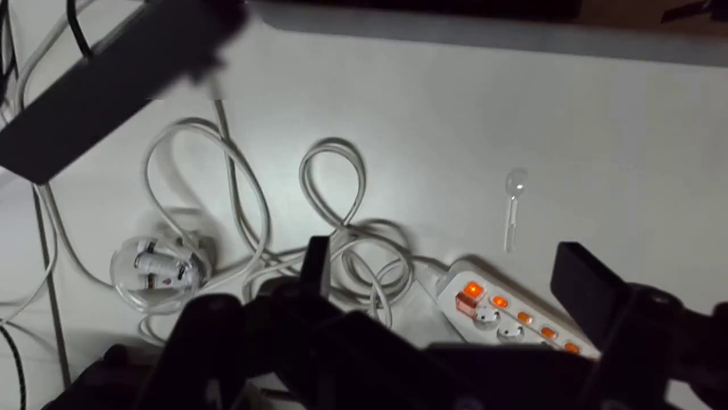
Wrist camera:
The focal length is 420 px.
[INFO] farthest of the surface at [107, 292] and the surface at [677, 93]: the surface at [107, 292]
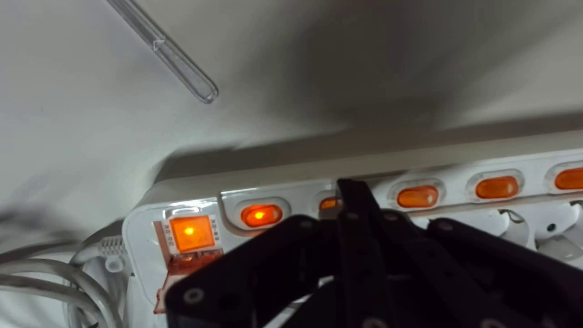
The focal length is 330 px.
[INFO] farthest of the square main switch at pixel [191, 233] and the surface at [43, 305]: the surface at [43, 305]
